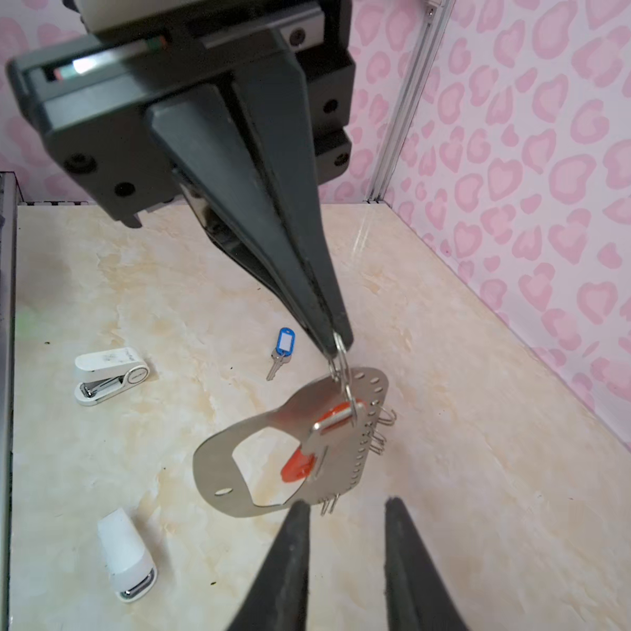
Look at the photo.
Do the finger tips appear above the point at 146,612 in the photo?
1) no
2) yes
2
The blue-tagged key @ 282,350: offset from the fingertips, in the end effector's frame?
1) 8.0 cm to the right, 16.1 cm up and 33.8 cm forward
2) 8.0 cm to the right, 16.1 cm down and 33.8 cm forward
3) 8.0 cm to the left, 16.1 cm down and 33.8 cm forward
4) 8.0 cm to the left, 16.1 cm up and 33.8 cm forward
3
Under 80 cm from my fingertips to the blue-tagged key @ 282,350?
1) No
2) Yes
2
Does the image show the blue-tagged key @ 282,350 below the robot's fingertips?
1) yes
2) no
2
